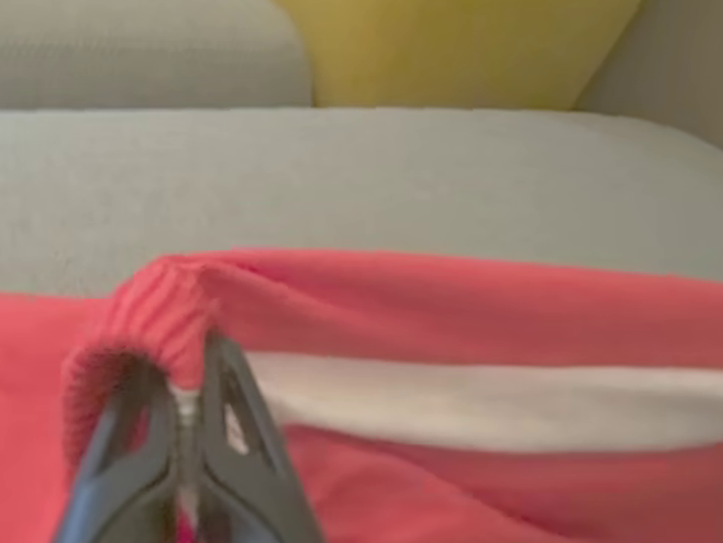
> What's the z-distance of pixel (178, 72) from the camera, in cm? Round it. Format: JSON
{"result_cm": 59}
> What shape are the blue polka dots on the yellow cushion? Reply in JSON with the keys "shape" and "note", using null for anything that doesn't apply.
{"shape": null, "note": "The yellow cushion has no blue polka dots; it looks plain."}
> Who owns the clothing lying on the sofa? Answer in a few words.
Can't tell from the photo.
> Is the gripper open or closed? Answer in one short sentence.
The gripper looks nearly closed, with its fingers close together at the ribbed fabric edge.
